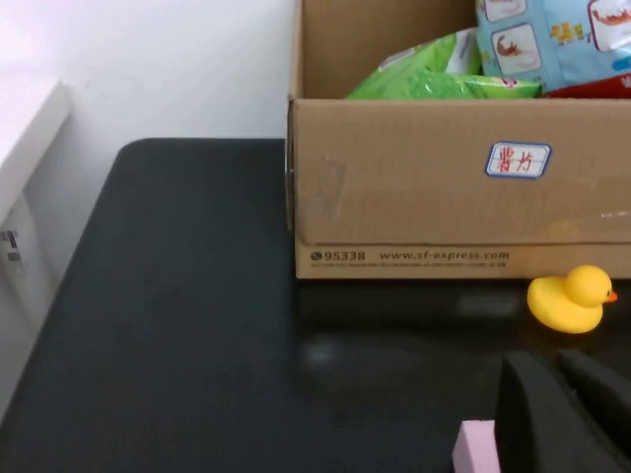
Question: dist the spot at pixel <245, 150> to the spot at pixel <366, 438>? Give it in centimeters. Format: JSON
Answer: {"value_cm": 32.1}

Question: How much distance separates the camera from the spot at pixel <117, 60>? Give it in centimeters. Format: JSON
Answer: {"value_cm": 54.6}

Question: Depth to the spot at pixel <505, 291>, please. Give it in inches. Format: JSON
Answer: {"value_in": 16.5}

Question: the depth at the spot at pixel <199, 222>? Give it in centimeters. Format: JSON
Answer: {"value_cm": 48.0}

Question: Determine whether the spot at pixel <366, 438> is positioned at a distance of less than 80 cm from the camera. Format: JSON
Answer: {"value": true}

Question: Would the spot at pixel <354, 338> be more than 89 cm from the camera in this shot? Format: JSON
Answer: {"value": false}

